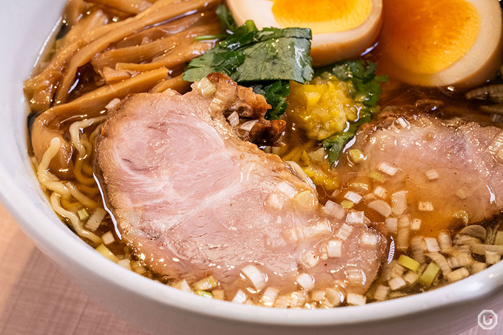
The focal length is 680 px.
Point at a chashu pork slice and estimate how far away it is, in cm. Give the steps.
Position in the image: (222, 197)
Edges: (104, 131), (373, 280)
Apparent span = √((373 - 104)² + (280 - 131)²) = 308 px
Actual span ≈ 9.4 cm
Depth = focal length · actual span / apparent span = 680 · 9.4 / 308 = 20.8 cm
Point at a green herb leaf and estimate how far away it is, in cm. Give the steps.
Position in the image: (258, 56)
Edges: (188, 65), (309, 51)
Apparent span = √((309 - 188)² + (65 - 51)²) = 122 px
Actual span ≈ 4.3 cm
Depth = focal length · actual span / apparent span = 680 · 4.3 / 122 = 24.0 cm
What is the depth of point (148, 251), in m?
0.20
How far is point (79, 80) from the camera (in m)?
0.25
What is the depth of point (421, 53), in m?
0.26
